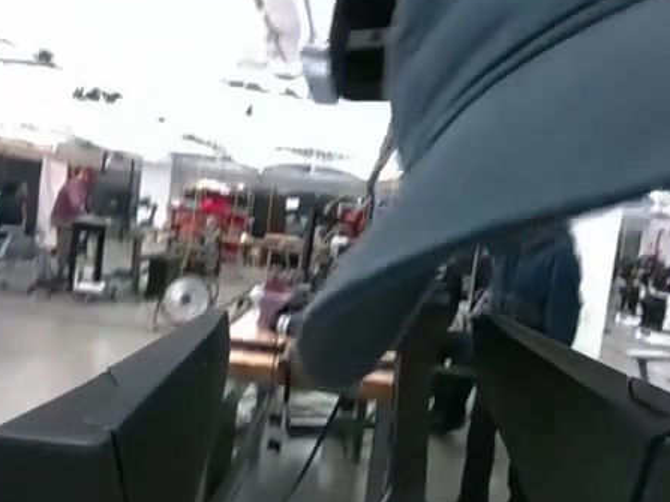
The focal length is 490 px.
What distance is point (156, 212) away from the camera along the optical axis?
4.804 metres

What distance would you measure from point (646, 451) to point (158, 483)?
0.065 meters

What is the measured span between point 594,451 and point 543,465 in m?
0.014

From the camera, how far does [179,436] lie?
0.075m

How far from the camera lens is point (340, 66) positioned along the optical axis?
27.3 cm

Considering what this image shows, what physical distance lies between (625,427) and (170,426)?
63 millimetres

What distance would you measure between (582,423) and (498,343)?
1.01 inches

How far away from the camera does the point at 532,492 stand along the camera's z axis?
86mm

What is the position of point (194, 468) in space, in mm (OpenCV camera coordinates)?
(-25, 38, 83)

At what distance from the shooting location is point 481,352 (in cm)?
10.5

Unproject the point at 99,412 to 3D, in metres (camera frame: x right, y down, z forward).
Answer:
(-0.030, 0.021, 0.060)

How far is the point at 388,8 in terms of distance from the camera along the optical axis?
26.4cm

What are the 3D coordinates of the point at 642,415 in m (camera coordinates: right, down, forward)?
(0.041, 0.022, 0.065)

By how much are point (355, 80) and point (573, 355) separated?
22.5 centimetres

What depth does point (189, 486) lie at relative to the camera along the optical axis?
0.081 meters

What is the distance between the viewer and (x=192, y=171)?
187.13 inches

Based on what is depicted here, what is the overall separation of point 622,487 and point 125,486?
0.213 feet

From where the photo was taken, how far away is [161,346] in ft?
0.273
